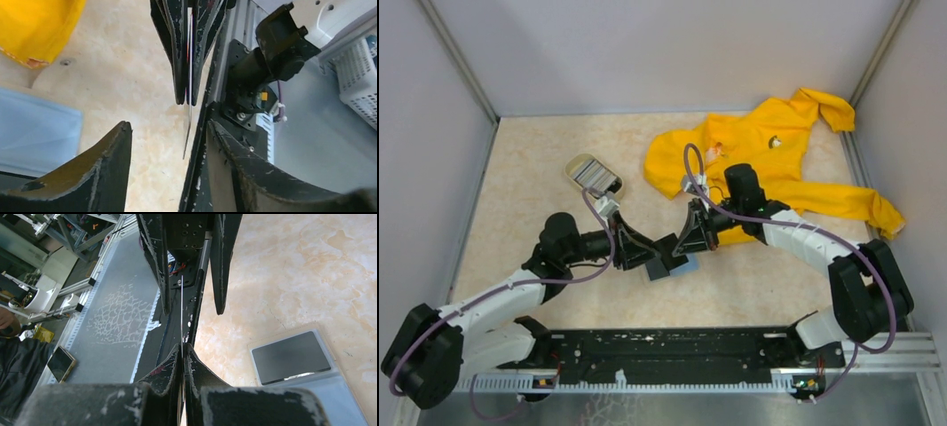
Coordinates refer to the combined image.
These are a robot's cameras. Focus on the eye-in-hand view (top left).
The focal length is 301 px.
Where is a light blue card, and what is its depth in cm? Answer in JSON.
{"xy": [22, 128], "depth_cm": 28.1}
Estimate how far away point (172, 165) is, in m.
0.369
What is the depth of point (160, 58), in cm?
45.7
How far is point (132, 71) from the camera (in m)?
0.410
